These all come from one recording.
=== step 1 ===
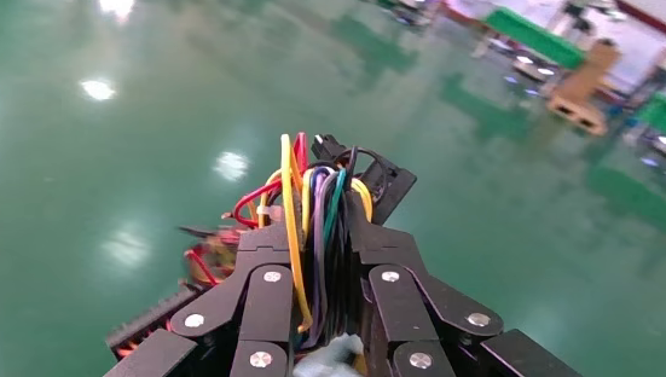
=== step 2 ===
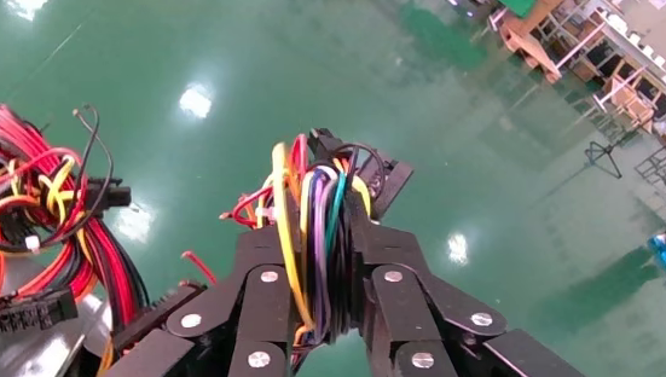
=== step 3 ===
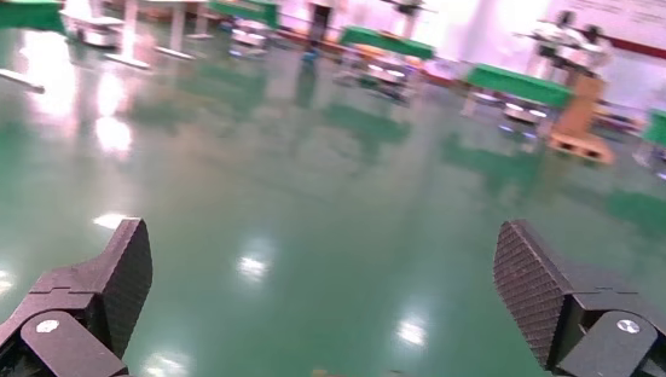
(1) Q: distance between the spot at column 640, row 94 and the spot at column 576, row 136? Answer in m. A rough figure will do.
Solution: 1.6 metres
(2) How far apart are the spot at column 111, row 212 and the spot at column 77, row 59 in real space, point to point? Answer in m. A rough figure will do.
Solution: 2.6 metres
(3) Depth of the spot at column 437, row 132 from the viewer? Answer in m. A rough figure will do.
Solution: 4.7 metres
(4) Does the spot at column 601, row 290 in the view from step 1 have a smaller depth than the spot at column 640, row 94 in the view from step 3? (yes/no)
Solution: Yes
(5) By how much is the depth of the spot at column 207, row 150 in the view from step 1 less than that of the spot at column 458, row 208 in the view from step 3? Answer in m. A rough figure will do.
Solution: 1.1 metres
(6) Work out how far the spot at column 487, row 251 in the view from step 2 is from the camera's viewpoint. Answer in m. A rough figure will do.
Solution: 2.5 metres
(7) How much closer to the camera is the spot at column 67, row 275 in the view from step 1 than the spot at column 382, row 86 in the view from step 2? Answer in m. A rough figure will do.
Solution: 1.5 metres
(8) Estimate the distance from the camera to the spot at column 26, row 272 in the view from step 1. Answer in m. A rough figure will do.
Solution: 1.3 metres
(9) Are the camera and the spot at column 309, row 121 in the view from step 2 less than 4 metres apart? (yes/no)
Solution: Yes
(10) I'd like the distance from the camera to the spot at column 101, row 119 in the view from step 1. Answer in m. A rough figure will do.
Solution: 2.0 metres
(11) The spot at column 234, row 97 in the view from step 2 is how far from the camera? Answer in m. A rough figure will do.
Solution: 2.0 metres
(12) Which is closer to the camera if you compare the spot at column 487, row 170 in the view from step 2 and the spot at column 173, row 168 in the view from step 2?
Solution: The spot at column 173, row 168 in the view from step 2
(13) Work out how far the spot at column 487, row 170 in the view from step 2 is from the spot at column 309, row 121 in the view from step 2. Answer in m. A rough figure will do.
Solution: 1.2 metres
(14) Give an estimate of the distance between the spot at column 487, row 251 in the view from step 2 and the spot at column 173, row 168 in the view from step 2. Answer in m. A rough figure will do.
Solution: 1.5 metres
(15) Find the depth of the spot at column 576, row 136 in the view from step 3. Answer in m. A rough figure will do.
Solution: 5.0 metres
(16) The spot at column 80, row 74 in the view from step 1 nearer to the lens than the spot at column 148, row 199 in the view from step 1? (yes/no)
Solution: No
